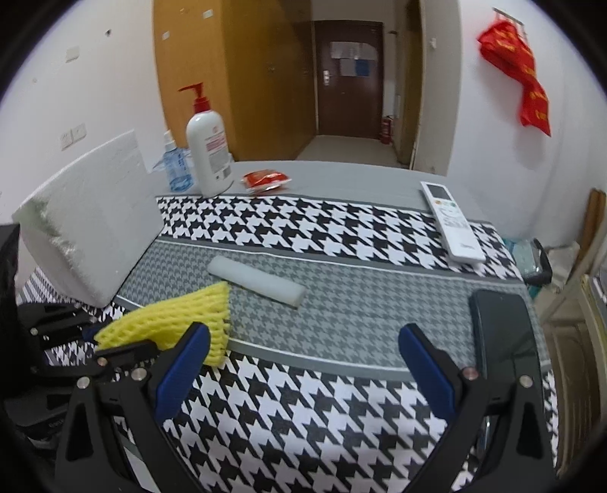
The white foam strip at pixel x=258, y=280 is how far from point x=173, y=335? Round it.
9 centimetres
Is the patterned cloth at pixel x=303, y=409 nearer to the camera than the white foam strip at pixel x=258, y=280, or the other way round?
the patterned cloth
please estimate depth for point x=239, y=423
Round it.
13 centimetres
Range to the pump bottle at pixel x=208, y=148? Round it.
31 centimetres
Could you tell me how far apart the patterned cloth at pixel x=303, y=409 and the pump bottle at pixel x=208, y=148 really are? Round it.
36 centimetres
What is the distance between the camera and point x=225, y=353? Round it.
17 centimetres
